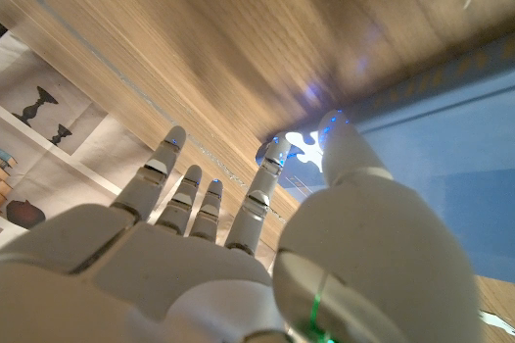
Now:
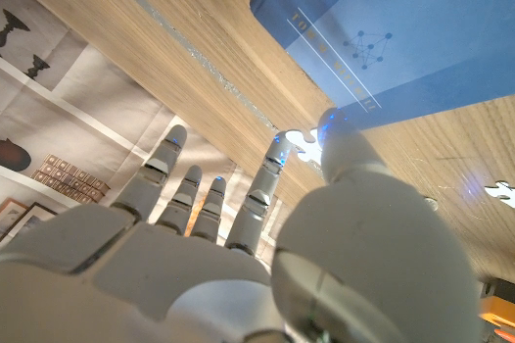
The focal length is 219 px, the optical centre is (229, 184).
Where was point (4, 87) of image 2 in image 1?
[29, 153]
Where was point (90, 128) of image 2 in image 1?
[103, 189]
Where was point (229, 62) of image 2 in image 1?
[235, 165]
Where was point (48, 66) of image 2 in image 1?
[70, 133]
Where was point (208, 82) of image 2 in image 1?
[215, 169]
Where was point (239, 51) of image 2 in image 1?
[244, 164]
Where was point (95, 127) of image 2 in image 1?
[107, 188]
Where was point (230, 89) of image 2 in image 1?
[235, 179]
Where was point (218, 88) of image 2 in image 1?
[224, 175]
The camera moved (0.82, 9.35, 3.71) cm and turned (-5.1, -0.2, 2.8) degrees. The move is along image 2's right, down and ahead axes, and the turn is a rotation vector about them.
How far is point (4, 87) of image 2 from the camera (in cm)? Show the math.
In image 1: (29, 153)
Lens distortion: small, but non-square pixels can throw off triangulation
Depth ~ 42.6 cm
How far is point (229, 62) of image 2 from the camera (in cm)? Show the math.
In image 1: (235, 165)
Lens distortion: small, but non-square pixels can throw off triangulation
Depth ~ 28.8 cm
